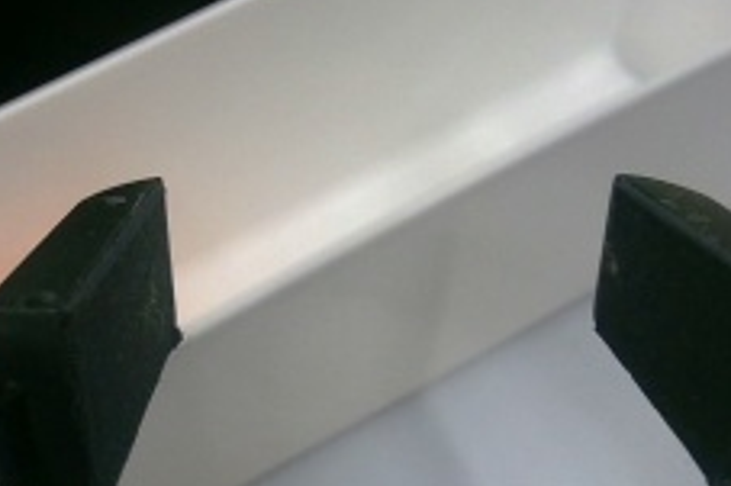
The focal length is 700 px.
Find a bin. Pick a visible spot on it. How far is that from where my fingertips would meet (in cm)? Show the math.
Where the fingertips would meet: at (392, 281), depth ≈ 11.2 cm
Bin: at (381, 98), depth ≈ 24.9 cm
Forward = object depth - fingertip depth = 24.9 - 11.2 = 13.7 cm
Right of the fingertips ≈ 0.7 cm
Down from the fingertips ≈ -5.7 cm
Straight-line distance = sqrt(forward^2 + right^2 + down^2) = sqrt(13.7^2 + 0.7^2 + (-5.7)^2) = 14.9 cm
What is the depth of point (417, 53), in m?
0.242
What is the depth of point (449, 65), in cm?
25.2
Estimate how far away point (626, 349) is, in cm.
9.9
